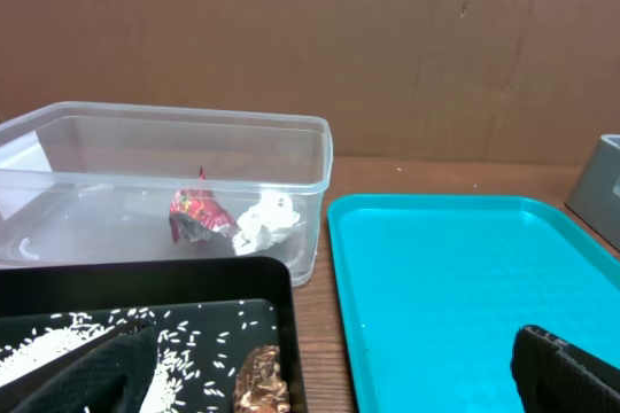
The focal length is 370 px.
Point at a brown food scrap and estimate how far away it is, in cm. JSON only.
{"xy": [262, 395], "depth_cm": 22.8}
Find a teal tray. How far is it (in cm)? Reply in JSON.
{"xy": [464, 267], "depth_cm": 38.5}
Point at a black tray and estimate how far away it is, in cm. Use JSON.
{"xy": [28, 291], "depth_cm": 28.0}
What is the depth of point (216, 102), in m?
0.56
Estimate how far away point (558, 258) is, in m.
0.41
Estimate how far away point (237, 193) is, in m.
0.29
